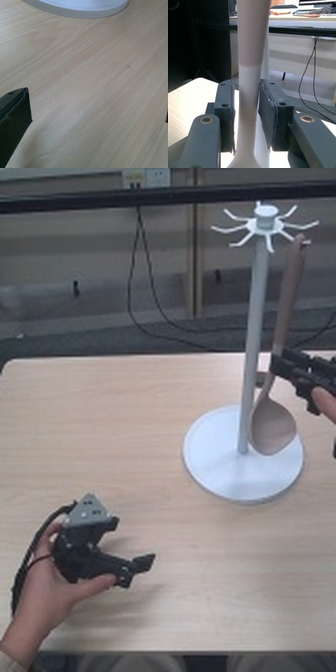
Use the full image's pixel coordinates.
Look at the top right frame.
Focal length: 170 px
- distance camera to the spoon seen at (250, 87): 93 mm
- the surface at (170, 85) depth (from camera): 1392 mm
- the spoon seen at (250, 87) → the surface at (170, 85) length: 1483 mm
- the surface at (286, 146) range from camera: 82 mm
- the surface at (250, 95) camera distance: 95 mm
- camera range to the surface at (276, 134): 79 mm
- point-to-point distance the surface at (286, 146)–the surface at (276, 134): 8 mm
